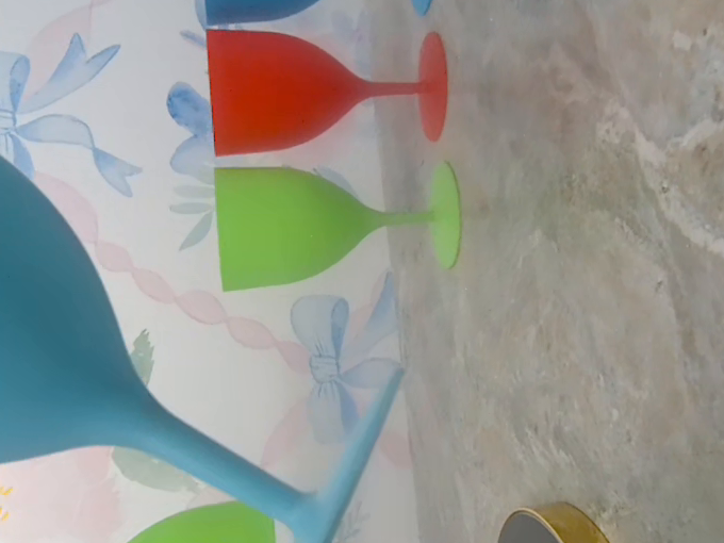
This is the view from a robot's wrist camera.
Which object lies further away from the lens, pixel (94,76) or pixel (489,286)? Pixel (94,76).
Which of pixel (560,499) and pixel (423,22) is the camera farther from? Pixel (423,22).
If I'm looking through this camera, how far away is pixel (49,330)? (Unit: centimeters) 16.6 centimeters.
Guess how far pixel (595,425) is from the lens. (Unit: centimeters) 32.5 centimeters.
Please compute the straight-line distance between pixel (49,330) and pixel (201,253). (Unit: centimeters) 58.5 centimeters.
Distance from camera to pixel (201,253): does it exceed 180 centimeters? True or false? False.
